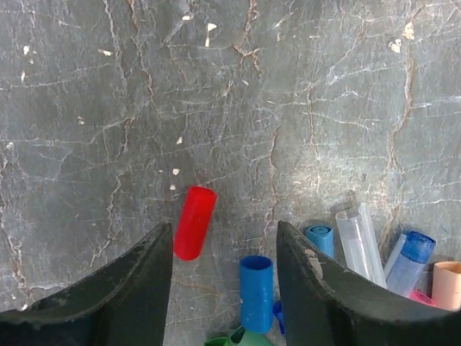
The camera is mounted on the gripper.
### Width across the red pen cap @ (194,223), please.
roughly 1.3 centimeters

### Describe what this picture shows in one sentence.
A dark two-fingered gripper is over a worn grey surface, with a red cylindrical piece lying by itself and a group of blue, clear, green and other coloured pieces towards the lower right.

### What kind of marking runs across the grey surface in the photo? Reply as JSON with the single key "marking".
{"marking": "cracks"}

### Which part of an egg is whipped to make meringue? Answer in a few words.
The egg white.

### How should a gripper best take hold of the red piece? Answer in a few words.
Gently, across its narrow sides.

